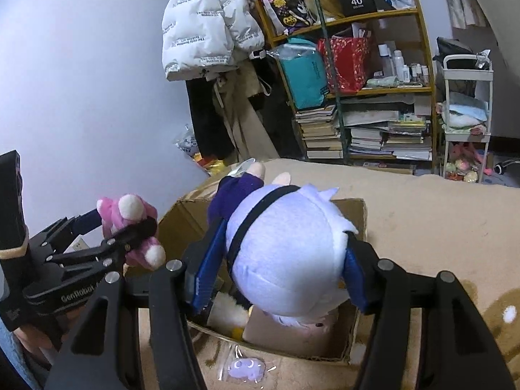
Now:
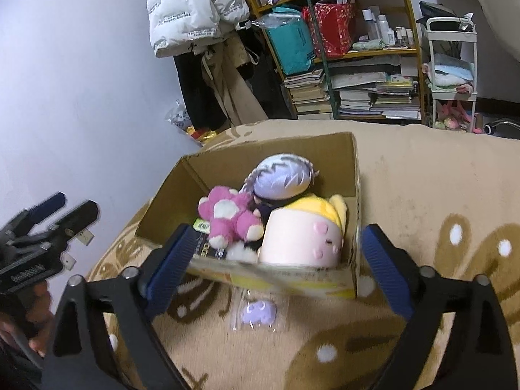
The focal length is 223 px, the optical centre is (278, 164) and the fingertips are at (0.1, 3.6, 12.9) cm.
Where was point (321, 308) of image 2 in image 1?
[311, 371]
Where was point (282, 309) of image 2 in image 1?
[271, 369]
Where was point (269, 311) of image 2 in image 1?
[257, 369]
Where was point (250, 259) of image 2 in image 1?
[240, 319]
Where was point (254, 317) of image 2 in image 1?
[241, 373]
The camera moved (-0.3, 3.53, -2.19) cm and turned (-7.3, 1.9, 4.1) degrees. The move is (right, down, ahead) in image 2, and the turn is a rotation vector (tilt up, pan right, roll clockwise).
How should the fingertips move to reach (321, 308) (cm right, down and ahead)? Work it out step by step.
Match in image 1: (311, 371)
Lens distortion: too large to triangulate
Estimated depth ≈ 20.1 cm
Right of the camera ≈ 4.6 cm
Down from the camera ≈ 15.5 cm
Offset = (right, down, depth) − fingertips = (4.6, 15.5, 20.1) − (0.1, 3.6, 12.9) = (4.5, 11.9, 7.2) cm
Would the fingertips close on that exact spot? no
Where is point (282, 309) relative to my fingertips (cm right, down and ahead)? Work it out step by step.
Match in image 1: (271, 369)
Lens distortion: too large to triangulate
Estimated depth ≈ 21.4 cm
Right of the camera ≈ 0.4 cm
Down from the camera ≈ 16.5 cm
Offset = (right, down, depth) − fingertips = (0.4, 16.5, 21.4) − (0.1, 3.6, 12.9) = (0.3, 12.9, 8.5) cm
Would the fingertips close on that exact spot? no
